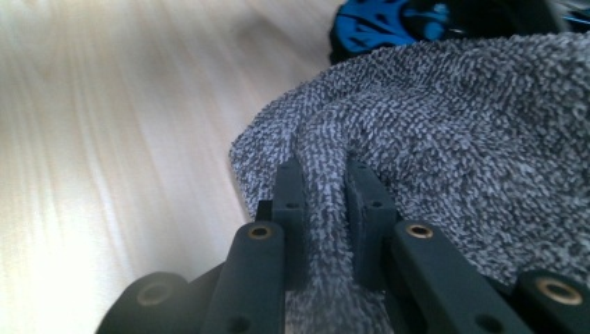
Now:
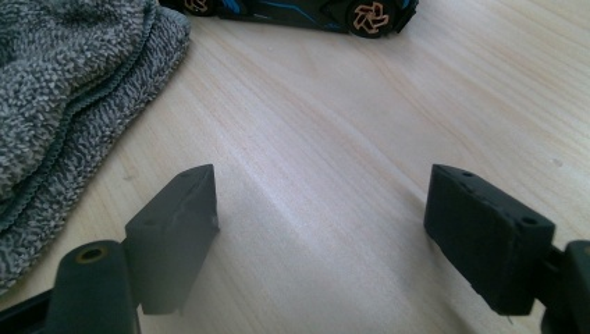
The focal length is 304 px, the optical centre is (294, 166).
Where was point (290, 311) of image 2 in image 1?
out of view
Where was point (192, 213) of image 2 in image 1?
on the gripper
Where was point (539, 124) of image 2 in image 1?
out of view
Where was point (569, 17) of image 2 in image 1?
out of view
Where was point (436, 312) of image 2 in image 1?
out of view
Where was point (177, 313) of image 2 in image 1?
out of view
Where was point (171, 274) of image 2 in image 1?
on the gripper
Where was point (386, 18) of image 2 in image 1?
out of view
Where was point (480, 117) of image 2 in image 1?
out of view
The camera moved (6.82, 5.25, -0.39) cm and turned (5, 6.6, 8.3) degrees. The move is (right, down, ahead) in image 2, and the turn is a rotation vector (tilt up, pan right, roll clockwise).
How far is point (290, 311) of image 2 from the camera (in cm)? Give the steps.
Same point in image 1: out of view, so can't triangulate
Depth ≈ 9.1 cm
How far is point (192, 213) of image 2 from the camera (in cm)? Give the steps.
Same point in image 1: it moves with the camera, so can't triangulate
Depth ≈ 7.4 cm
